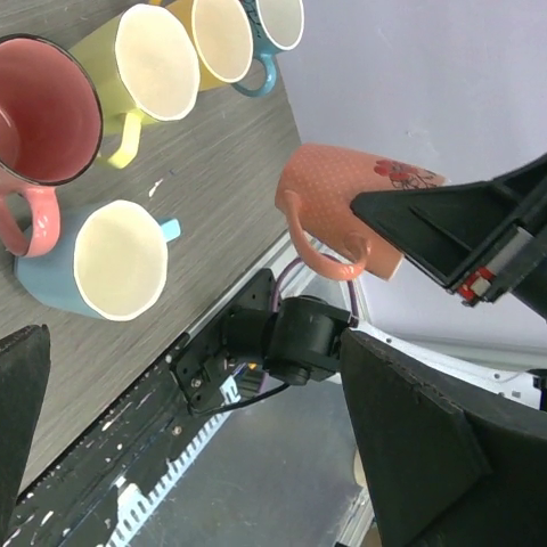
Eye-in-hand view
[request] Would nudging the orange mug near (331, 173) a little to the left in the camera's view make the gap between the orange mug near (331, 173) and the gripper smaller or larger?
[reply] Smaller
[request] If the camera were centred on the orange mug near (331, 173) and should pan to centre the pink mug near (5, 120), which pan direction would be an error, left or right?
[reply] Right
